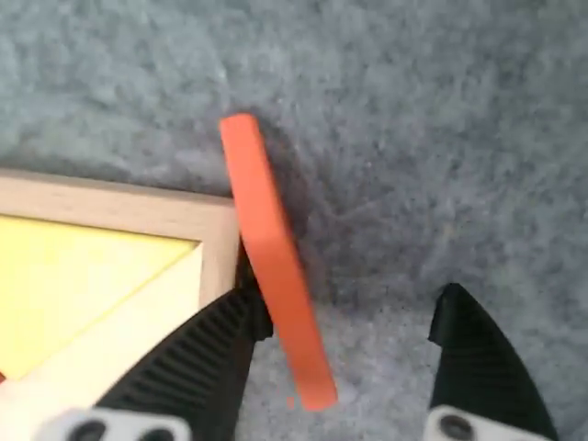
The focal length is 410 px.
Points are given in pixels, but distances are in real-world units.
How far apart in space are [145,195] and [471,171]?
8.6cm

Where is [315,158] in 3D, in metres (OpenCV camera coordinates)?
(0.004, -0.017, 0.110)

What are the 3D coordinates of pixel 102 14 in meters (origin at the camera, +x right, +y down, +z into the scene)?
(-0.049, -0.051, 0.102)

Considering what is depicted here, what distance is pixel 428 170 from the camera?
0.11 metres

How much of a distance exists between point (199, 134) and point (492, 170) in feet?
0.26

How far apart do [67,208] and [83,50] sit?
4.0 centimetres

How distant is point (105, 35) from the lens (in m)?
0.10

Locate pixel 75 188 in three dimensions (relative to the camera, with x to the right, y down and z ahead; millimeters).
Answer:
(-57, -8, 105)

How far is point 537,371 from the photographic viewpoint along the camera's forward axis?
12.5 centimetres

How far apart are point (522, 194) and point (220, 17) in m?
0.09

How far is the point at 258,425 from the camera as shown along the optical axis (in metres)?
0.13

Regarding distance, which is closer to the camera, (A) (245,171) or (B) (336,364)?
(A) (245,171)

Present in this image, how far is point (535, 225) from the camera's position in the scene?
11.4 centimetres

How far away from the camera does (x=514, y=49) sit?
10.2 cm

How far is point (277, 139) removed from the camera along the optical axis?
109 millimetres

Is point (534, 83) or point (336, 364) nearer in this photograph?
point (534, 83)

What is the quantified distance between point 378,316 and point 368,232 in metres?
0.03

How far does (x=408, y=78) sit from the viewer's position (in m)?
0.10

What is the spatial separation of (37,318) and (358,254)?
0.297ft

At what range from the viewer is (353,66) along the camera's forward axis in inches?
4.10
